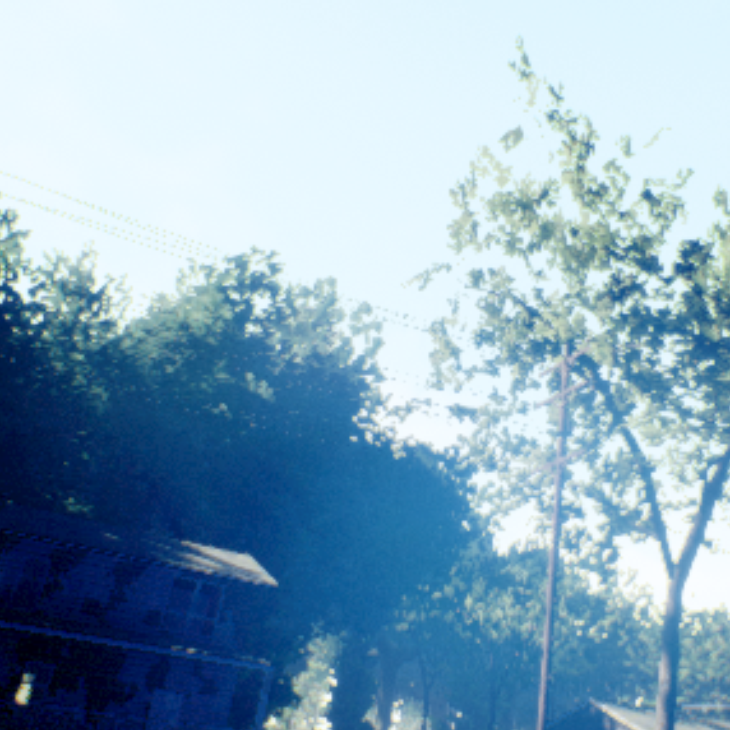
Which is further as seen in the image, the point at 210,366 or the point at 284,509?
the point at 210,366

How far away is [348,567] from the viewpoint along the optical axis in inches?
2698

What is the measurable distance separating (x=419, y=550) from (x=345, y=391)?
13174mm

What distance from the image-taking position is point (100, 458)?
205 feet

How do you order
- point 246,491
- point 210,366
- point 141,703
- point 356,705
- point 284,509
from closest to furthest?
point 141,703
point 246,491
point 284,509
point 210,366
point 356,705

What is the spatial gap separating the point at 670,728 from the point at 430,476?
3502 centimetres

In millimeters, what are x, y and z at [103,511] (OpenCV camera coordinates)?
(-19841, 11710, 66249)

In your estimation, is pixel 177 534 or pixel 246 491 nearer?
pixel 246 491

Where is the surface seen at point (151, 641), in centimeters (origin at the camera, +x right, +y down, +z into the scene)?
(-749, 1015, 3047)

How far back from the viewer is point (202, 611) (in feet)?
134

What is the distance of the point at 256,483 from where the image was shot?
55.7m

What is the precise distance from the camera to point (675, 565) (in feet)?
80.3

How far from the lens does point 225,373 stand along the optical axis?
5747 centimetres

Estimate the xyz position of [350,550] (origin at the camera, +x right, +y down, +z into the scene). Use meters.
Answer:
(-0.70, 14.10, 61.34)

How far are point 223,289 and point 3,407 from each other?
2231 cm

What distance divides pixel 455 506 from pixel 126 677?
87.6 ft

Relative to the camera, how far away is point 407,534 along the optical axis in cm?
6222

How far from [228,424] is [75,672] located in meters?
29.0

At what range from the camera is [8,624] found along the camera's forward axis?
93.8 ft

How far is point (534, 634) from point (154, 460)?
3646cm

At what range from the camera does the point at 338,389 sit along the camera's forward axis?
62779mm

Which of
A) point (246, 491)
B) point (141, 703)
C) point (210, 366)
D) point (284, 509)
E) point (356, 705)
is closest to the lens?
point (141, 703)
